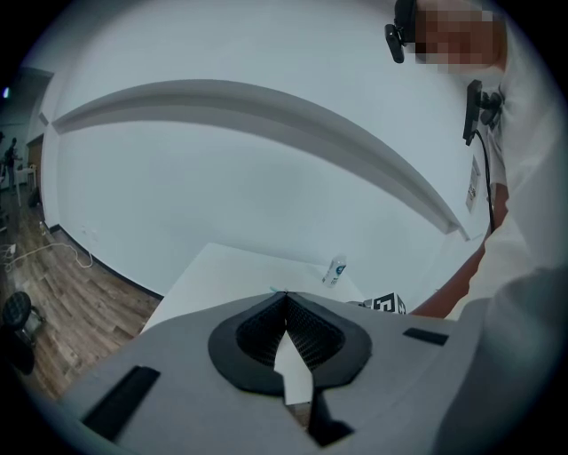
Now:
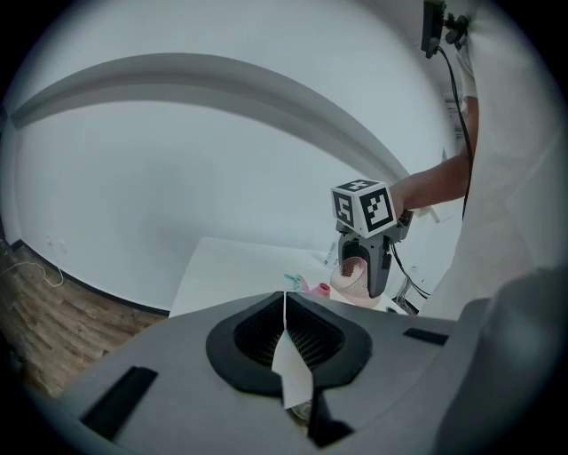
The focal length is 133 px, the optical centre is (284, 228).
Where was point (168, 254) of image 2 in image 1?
[182, 254]
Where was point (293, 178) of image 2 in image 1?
[295, 191]
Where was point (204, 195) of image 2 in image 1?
[213, 205]
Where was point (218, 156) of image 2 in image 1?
[225, 172]
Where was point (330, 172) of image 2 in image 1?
[337, 185]
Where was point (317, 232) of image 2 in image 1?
[322, 246]
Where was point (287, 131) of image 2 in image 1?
[289, 145]
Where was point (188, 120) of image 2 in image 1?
[199, 139]
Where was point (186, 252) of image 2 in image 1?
[197, 254]
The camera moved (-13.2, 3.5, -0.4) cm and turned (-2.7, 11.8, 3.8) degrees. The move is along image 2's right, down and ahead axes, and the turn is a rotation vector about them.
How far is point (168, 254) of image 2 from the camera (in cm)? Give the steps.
Same point in image 1: (182, 254)
Lens distortion: too large to triangulate
Depth ≈ 56.1 cm
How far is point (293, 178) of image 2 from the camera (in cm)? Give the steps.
Same point in image 1: (295, 191)
Lens distortion: small
With the camera's turn undone = (295, 191) rotated by (2.7, -11.8, -3.8) degrees = (265, 184)
Disparity in x = 265 − 293 = -28 px
Pixels from centre = 265 − 284 = -19 px
Depth = (focal length × move right − pixels from centre × move ahead) ÷ disparity = (133 × (-13.2) − (-19) × (-0.4)) ÷ (-28) = (-1755.6 − 7.6) ÷ (-28) = -1763.2 ÷ (-28) = 63.0 cm
